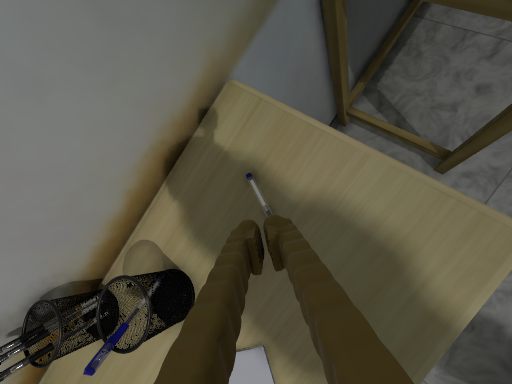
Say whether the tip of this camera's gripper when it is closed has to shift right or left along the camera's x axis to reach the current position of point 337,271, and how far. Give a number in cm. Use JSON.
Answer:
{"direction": "right", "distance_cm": 9.7}

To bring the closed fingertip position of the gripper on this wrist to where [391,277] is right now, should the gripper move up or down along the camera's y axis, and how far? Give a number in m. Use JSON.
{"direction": "down", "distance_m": 0.056}

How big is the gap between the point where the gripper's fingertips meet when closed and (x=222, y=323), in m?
0.13

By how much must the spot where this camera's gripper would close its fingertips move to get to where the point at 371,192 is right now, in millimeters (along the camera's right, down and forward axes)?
(140, -44, 81)

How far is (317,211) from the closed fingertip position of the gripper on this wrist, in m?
0.13

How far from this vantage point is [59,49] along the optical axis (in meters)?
0.24

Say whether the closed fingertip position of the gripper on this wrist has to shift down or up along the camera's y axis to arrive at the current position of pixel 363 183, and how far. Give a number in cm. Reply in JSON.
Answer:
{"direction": "up", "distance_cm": 5.6}

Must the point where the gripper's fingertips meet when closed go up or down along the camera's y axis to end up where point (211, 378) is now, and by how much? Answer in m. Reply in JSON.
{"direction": "down", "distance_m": 0.019}

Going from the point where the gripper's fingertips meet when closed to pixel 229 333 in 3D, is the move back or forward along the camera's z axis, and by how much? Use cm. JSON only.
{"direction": "back", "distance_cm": 11.9}

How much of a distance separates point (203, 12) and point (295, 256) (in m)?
0.35

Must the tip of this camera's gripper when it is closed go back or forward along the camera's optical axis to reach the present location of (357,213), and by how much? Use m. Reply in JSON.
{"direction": "forward", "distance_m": 0.083}

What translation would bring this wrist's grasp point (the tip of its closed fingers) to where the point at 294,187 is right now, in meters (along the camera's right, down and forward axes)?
(0.048, -0.051, 0.119)

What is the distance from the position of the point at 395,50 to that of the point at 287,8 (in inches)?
33.15

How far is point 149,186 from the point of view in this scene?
0.43m

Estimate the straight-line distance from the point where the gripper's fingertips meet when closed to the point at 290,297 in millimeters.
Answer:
144

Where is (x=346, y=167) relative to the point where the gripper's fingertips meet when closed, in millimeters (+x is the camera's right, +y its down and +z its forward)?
(114, -78, 97)

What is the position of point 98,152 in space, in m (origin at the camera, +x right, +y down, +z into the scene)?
(-0.213, -0.053, 0.330)

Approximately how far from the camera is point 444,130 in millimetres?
935

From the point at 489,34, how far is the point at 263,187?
1.20 metres

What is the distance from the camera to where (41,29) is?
0.737ft
